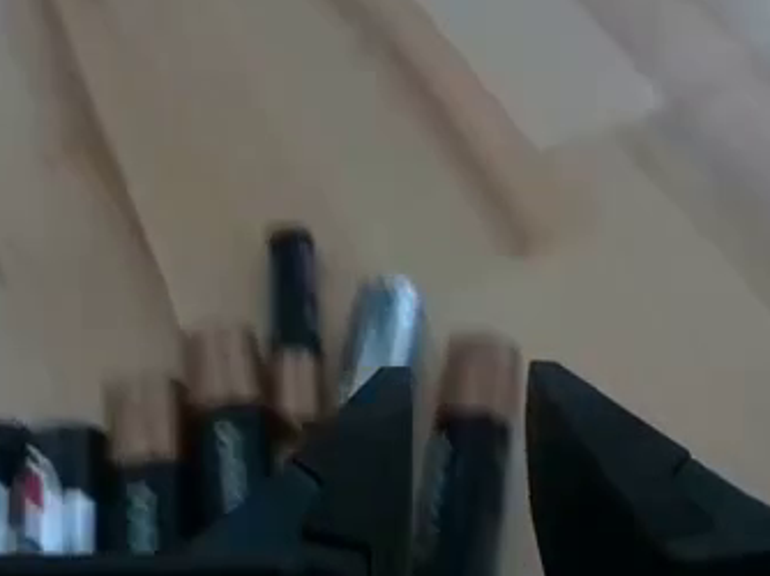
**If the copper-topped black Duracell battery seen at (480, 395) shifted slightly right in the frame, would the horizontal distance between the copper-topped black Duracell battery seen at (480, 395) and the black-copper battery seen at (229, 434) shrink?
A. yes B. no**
B

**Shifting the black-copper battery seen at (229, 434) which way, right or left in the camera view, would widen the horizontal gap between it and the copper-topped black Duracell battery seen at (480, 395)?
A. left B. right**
A

